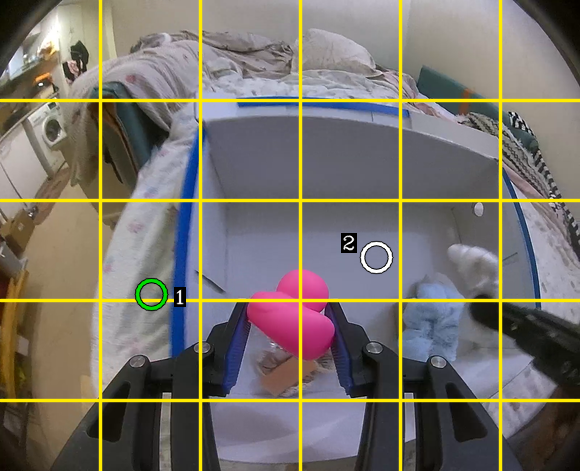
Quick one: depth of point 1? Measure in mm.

229 mm.

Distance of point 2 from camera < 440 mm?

Yes.

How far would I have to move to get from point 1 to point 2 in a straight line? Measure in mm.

271 mm.

